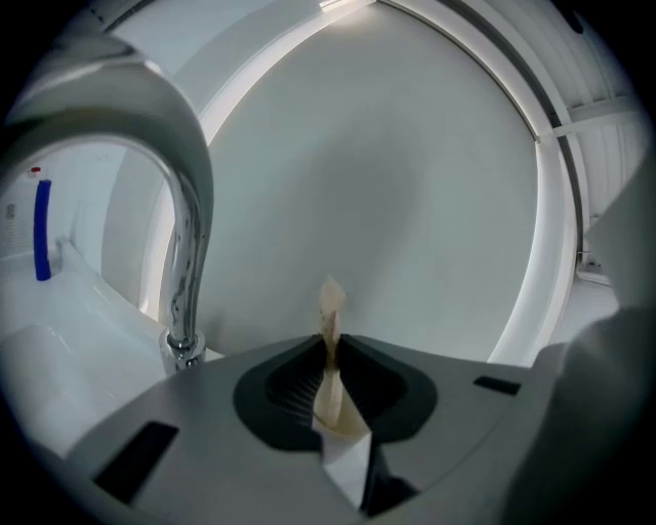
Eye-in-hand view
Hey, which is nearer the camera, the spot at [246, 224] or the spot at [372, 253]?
the spot at [246, 224]
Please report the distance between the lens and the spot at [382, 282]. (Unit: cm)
34.1cm
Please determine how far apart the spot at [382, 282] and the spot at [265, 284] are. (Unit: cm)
25.5cm
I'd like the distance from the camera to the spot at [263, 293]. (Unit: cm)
30.2cm
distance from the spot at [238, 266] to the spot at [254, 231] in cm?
7.8cm
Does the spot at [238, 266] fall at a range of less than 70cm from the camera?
yes
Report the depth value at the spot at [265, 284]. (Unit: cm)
30.0cm
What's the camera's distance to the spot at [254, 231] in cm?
28.1cm
